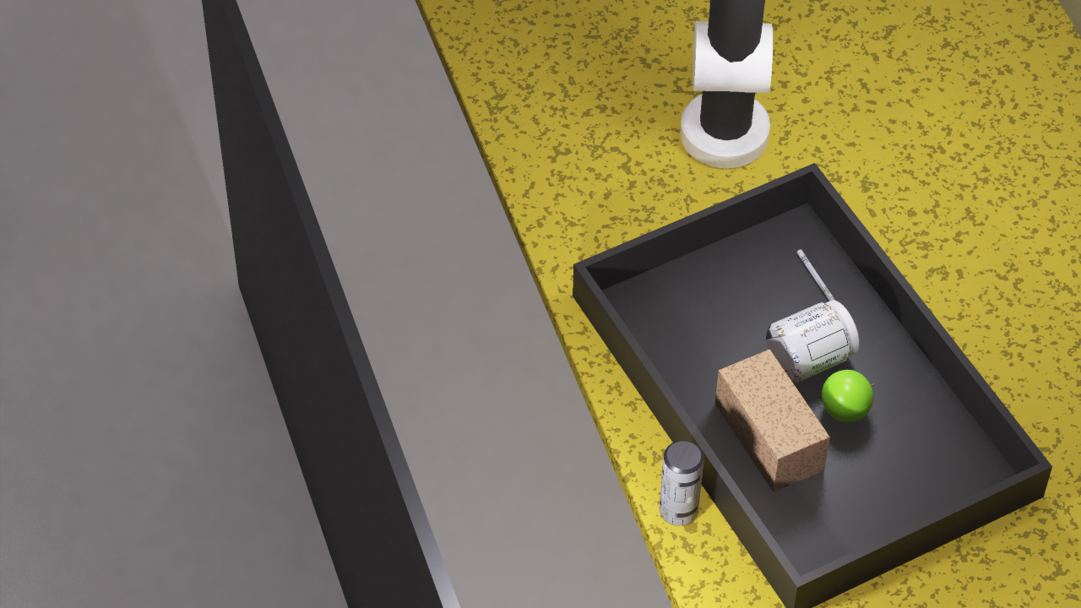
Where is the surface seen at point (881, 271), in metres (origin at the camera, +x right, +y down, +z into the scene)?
(0.483, -0.046, 3.811)

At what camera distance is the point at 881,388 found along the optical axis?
374.9 centimetres

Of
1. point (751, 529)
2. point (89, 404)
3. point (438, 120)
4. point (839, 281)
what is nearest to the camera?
point (751, 529)

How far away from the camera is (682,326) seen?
381.1 cm

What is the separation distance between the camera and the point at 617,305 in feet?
12.575

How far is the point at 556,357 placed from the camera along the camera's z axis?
182.28 inches

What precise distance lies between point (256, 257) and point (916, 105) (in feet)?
3.545

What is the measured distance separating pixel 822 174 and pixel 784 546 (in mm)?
599

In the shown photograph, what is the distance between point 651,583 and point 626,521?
0.413ft

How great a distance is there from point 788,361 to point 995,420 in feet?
0.960

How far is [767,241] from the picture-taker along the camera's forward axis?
3.907 meters

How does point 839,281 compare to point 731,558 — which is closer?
point 731,558

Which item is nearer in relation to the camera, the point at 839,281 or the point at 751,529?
the point at 751,529

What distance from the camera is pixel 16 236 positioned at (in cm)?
477.8

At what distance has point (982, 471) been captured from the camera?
3.667m

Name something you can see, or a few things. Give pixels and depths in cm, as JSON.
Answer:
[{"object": "can", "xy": [681, 482], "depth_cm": 352.4}, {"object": "jar", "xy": [813, 339], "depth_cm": 369.6}]

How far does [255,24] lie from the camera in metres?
5.095

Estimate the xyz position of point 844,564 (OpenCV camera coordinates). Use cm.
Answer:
(39.4, 33.8, 349.0)
